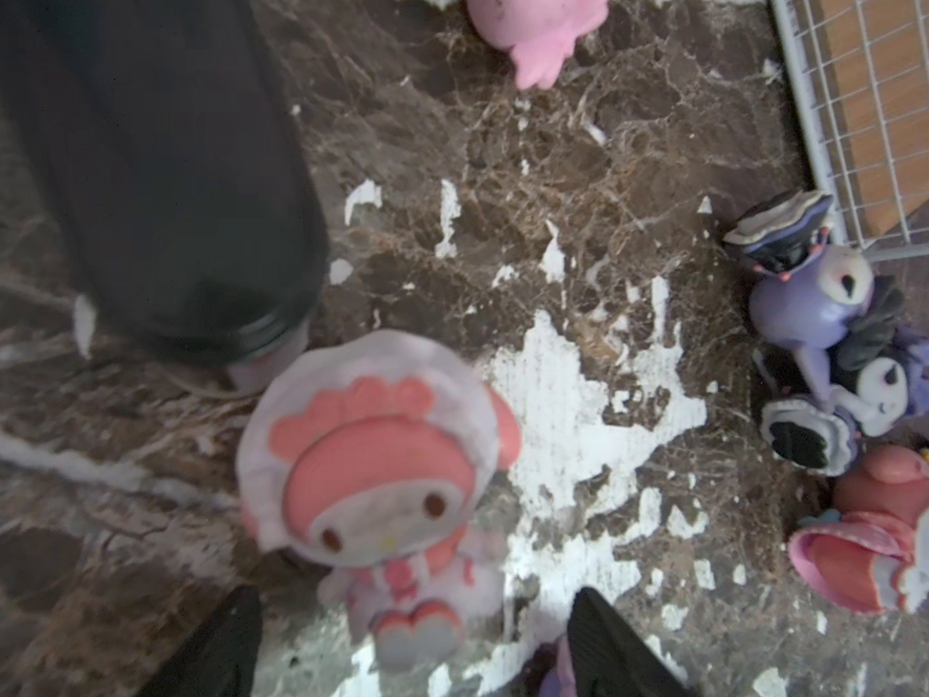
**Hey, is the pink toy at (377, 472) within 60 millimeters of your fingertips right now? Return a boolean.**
True

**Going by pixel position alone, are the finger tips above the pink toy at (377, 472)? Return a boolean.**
False

